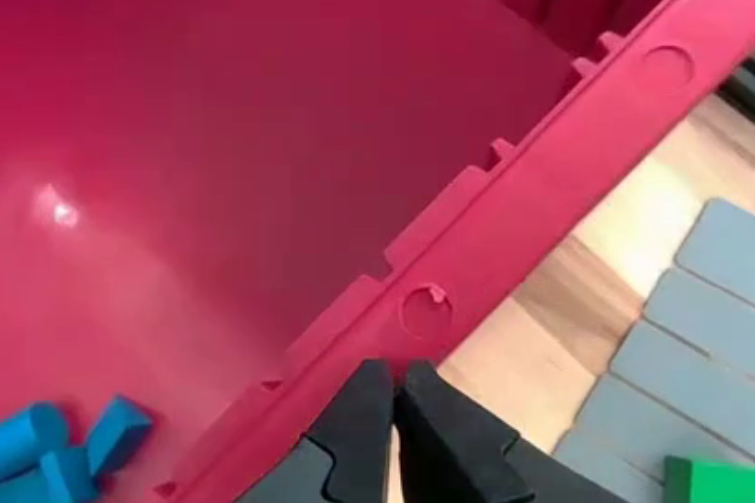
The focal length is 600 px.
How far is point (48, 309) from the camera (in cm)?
35.2
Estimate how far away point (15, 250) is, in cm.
36.2
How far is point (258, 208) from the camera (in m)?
0.337
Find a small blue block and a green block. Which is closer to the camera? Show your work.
Small blue block: at (122, 428), depth ≈ 31.3 cm
Green block: at (706, 485), depth ≈ 25.5 cm
Comparison: 25.5 < 31.3
Answer: green block
